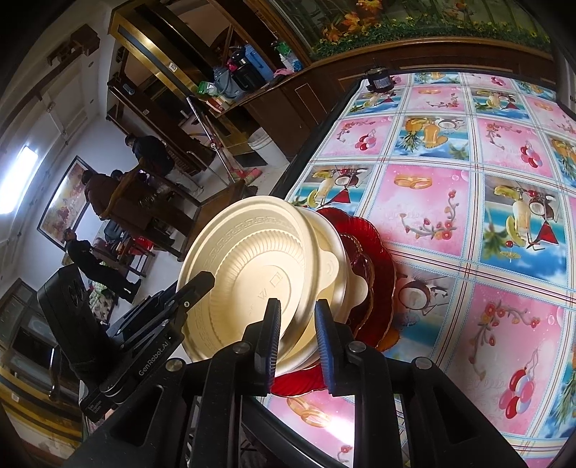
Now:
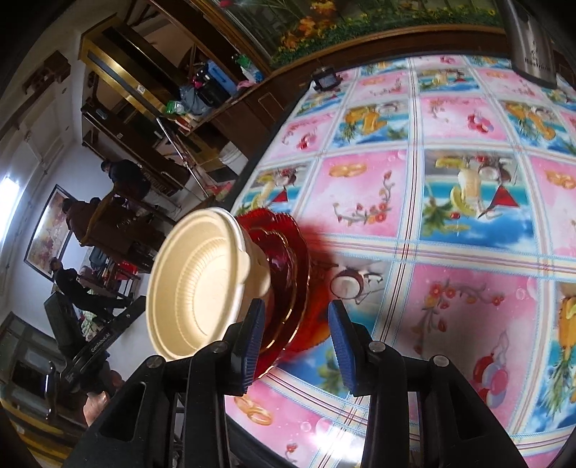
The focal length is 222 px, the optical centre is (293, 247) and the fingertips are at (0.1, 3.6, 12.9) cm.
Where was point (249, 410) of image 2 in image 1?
[304, 412]
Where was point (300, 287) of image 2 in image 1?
[375, 294]
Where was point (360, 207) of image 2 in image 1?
[427, 221]
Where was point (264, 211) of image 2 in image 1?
[337, 211]
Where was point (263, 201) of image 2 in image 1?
[322, 198]
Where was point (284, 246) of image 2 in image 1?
[358, 251]
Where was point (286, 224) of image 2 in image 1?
[361, 228]
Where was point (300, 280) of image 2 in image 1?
[375, 287]
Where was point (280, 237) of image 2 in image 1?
[352, 240]
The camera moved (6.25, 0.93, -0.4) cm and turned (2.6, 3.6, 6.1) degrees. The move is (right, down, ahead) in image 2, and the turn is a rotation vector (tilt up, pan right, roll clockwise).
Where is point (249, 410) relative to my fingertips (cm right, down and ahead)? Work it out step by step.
In image 1: (304, 412)
Lens distortion: too large to triangulate
Estimated depth ≈ 17.9 cm
Right of the camera ≈ -4.5 cm
Down from the camera ≈ 16.6 cm
From the fingertips = (right, down, depth) − fingertips = (-4.5, 16.6, 17.9) − (0.1, 3.6, 12.9) = (-4.6, 13.0, 5.0) cm
Is that point where the fingertips would close? no
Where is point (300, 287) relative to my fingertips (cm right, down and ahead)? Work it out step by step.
In image 1: (375, 294)
Lens distortion: too large to triangulate
Estimated depth ≈ 18.7 cm
Right of the camera = (x − centre x) × depth / focal length = (300 − 293) × 18.7 / 222 = 0.6 cm
Down from the camera = (y − centre y) × depth / focal length = (287 − 247) × 18.7 / 222 = 3.4 cm
From the fingertips = (right, down, depth) − fingertips = (0.6, 3.4, 18.7) − (0.1, 3.6, 12.9) = (0.5, -0.2, 5.8) cm
Is that point where the fingertips would close? no
